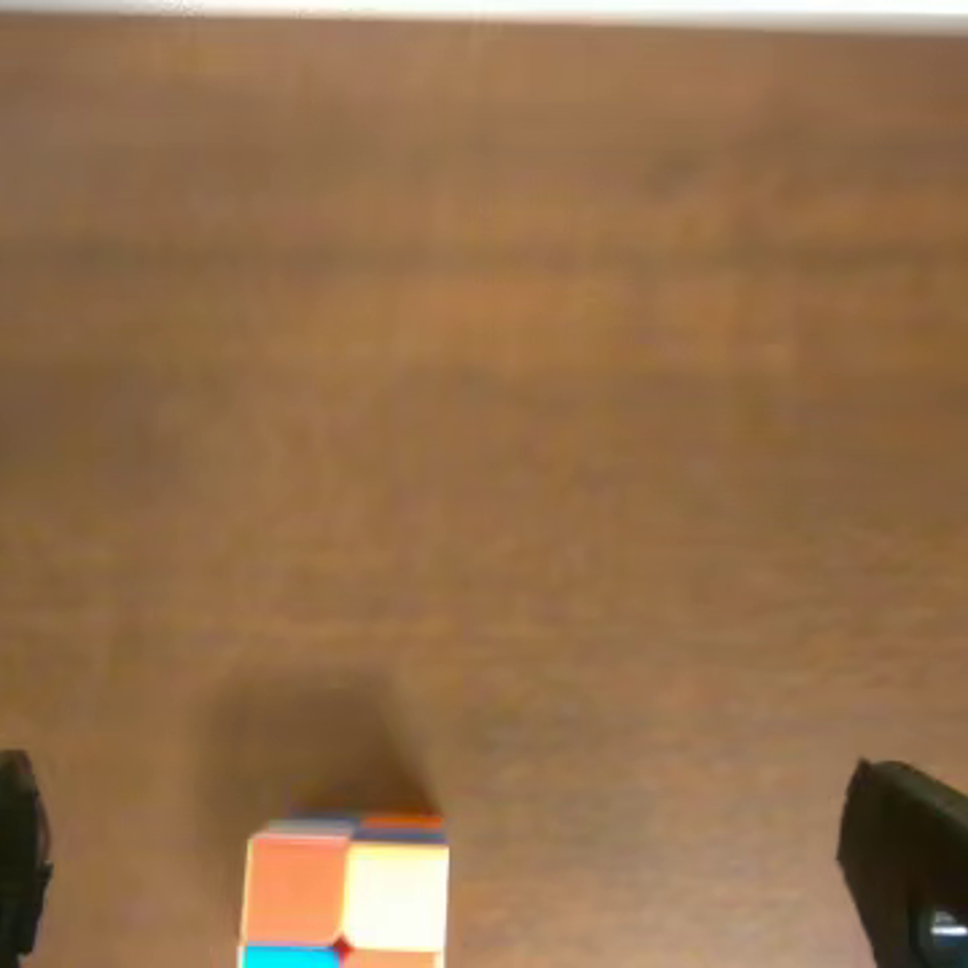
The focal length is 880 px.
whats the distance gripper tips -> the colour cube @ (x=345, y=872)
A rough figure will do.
Approximately 138 mm.
